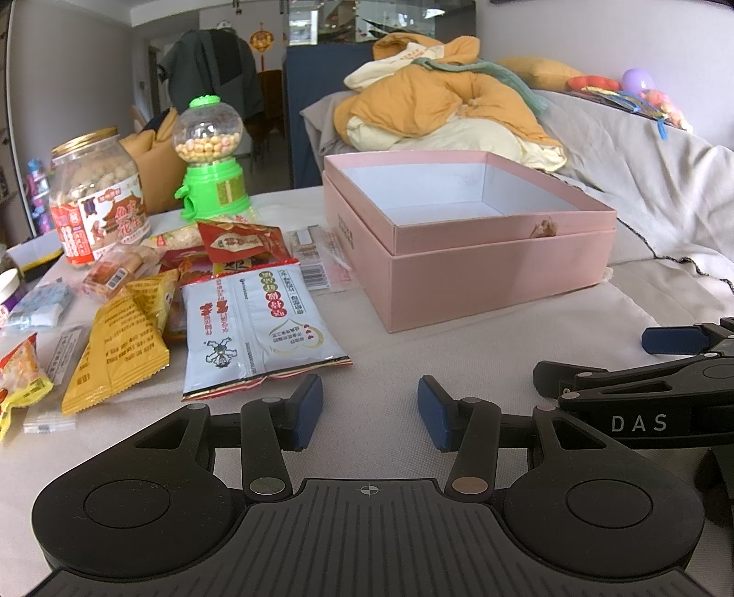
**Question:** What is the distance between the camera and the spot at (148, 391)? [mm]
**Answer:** 160 millimeters.

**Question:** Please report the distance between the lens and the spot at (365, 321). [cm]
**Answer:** 21.4 centimeters.

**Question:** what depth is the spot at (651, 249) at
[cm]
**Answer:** 55.4 centimeters.

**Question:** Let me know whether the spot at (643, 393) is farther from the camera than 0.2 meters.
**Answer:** Nope.

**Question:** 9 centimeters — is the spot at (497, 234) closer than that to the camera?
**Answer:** Nope.

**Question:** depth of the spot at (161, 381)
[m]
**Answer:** 0.166 meters.

